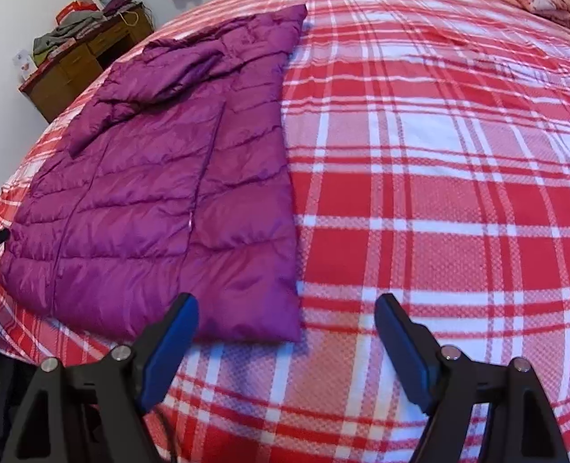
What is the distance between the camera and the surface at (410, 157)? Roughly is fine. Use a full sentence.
Looking through the camera, the surface at (410, 157) is about 15 centimeters away.
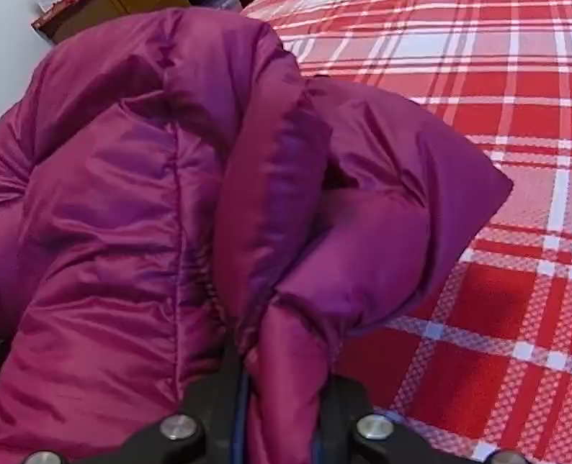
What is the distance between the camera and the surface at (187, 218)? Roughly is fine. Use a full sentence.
Looking through the camera, the surface at (187, 218) is about 13 centimeters away.
